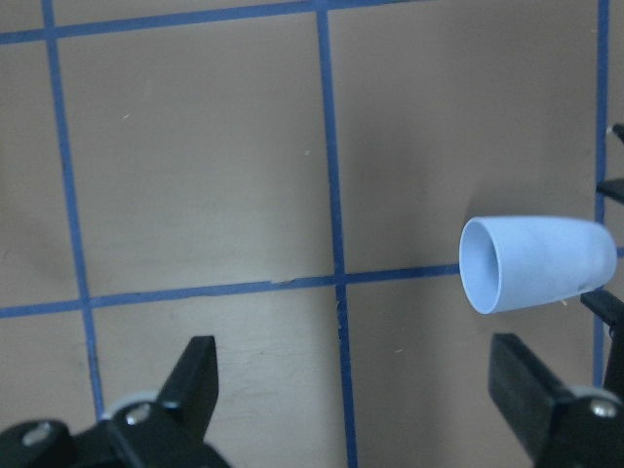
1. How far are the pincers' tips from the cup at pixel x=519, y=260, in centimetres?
23.6 centimetres
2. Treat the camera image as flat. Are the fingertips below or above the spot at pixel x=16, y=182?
below
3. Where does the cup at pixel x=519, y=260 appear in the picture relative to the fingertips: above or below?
above
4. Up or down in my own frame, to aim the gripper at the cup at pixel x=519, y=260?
down
